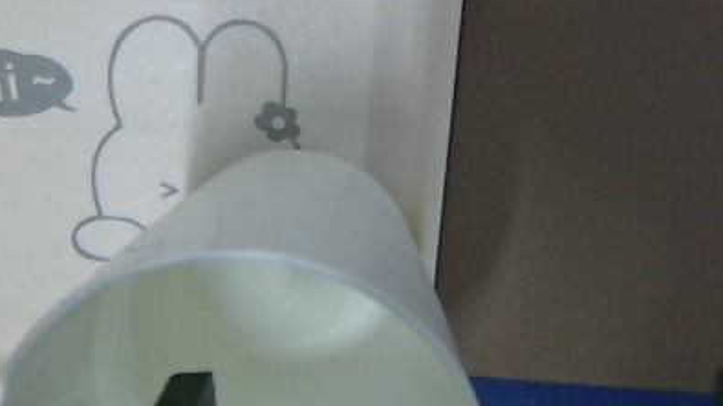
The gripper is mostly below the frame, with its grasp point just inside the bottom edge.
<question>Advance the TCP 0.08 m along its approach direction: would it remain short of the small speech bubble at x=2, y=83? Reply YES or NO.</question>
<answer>NO</answer>
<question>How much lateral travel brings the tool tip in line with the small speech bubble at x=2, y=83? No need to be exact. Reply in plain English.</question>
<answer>Compared with the fingertips, the small speech bubble at x=2, y=83 sits off to the side by 0.11 m to the left.</answer>
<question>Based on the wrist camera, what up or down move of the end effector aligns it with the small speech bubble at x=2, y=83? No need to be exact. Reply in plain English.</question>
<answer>On the wrist cam picture, the small speech bubble at x=2, y=83 is away from where the fingers aim, vertically, by 0.05 m up.</answer>
